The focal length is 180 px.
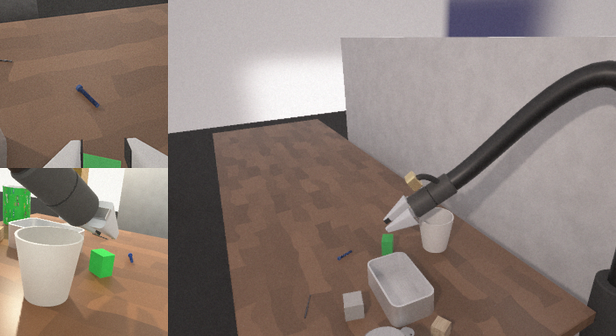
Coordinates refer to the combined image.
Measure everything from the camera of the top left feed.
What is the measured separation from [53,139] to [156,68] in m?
0.194

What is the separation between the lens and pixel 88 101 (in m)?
0.238

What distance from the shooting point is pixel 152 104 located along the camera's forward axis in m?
0.237

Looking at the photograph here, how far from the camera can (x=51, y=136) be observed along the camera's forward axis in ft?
0.663

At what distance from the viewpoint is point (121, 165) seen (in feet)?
0.596

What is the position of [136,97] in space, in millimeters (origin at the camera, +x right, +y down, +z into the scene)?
(71, 18, 245)

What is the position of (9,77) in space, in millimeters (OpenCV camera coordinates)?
(-107, -9, 265)

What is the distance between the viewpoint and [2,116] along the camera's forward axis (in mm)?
219

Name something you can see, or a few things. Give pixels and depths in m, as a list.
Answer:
- bolt (87, 95): 0.235 m

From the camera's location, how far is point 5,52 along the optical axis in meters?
0.307

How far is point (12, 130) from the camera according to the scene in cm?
20.7

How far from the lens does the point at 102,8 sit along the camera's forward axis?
2.007 m

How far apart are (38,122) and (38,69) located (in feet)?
0.307
